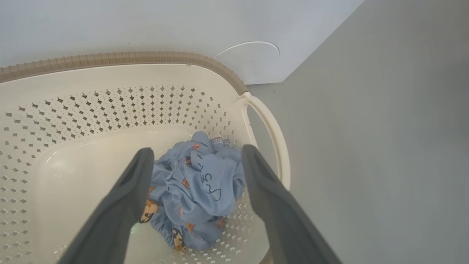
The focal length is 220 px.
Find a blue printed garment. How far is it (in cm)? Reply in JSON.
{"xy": [197, 189], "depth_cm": 22.1}
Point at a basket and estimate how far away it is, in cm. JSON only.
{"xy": [33, 134], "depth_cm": 25.3}
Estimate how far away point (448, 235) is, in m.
0.375
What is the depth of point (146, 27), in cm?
20.4
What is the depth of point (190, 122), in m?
0.326
